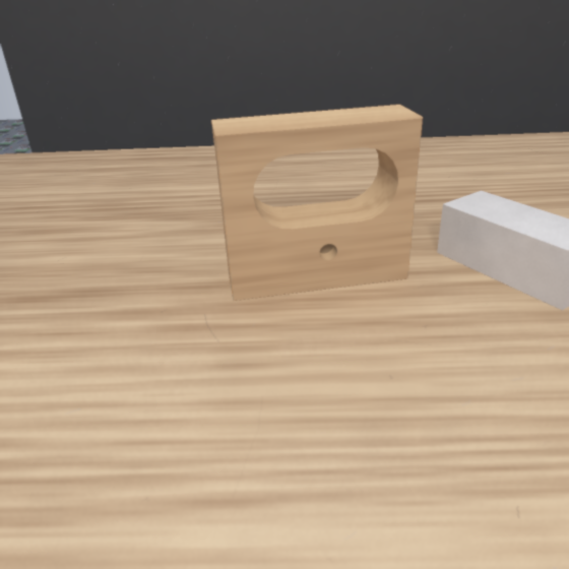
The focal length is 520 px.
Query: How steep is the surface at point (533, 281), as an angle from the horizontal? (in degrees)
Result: 90
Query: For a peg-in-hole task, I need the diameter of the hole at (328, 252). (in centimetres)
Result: 1.0
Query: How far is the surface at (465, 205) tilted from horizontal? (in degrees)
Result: 1
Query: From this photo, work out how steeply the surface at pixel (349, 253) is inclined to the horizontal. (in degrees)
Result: 90
